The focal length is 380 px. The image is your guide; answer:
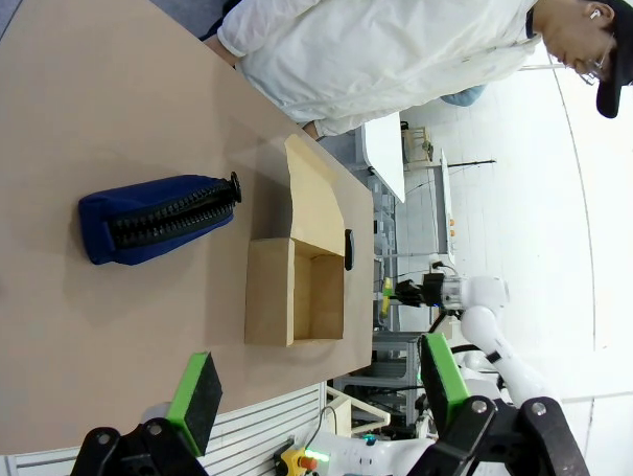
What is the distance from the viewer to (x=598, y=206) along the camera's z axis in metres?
3.549

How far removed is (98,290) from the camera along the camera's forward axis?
14.97 inches

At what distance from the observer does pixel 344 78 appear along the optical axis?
703 mm

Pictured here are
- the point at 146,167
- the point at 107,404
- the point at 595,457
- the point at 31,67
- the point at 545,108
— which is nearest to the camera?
the point at 31,67

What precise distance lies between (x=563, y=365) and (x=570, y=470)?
453.4 centimetres

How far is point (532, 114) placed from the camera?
159.85 inches

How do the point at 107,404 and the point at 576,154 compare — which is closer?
the point at 107,404

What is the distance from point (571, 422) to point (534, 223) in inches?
93.62

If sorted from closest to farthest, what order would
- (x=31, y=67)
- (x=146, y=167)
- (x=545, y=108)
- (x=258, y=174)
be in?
(x=31, y=67) → (x=146, y=167) → (x=258, y=174) → (x=545, y=108)

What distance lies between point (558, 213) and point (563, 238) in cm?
28.6

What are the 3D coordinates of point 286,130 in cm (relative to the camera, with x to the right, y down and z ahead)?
(-6.4, -23.3, 79.6)

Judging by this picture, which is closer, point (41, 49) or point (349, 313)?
point (41, 49)

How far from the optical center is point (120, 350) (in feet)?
1.305

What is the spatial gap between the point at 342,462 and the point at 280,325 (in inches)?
24.81

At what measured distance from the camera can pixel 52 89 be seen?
0.324 meters

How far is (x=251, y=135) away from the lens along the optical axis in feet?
2.221

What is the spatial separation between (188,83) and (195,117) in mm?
57

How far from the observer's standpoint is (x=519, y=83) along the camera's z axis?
4174mm

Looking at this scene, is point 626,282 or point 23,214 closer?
point 23,214

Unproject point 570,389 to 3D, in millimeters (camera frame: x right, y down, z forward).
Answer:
(2875, 1691, 3346)

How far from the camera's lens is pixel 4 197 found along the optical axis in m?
0.279

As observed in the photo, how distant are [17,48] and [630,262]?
4.951 metres

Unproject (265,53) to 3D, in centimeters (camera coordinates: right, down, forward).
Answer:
(-10.1, -36.9, 69.5)
